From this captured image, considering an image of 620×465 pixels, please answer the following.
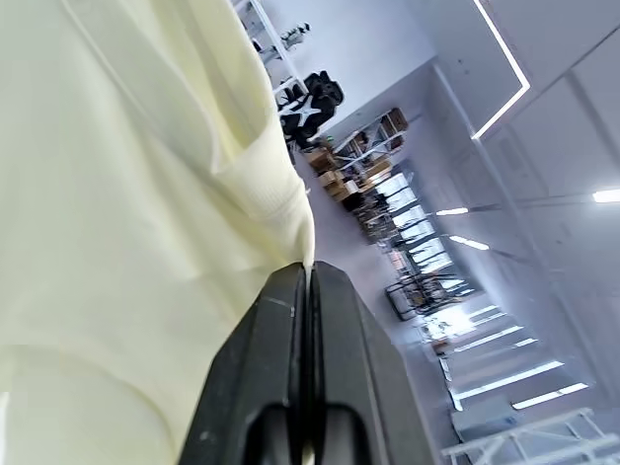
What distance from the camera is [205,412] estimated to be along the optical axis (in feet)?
0.176

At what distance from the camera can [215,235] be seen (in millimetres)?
108

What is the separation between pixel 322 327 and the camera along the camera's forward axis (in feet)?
0.209

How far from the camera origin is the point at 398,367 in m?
0.058

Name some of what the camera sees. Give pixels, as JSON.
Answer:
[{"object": "fabric", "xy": [115, 243]}]

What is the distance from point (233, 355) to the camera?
6.0cm

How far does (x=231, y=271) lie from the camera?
108 millimetres

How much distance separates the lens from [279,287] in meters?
0.074

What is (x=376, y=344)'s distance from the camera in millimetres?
61
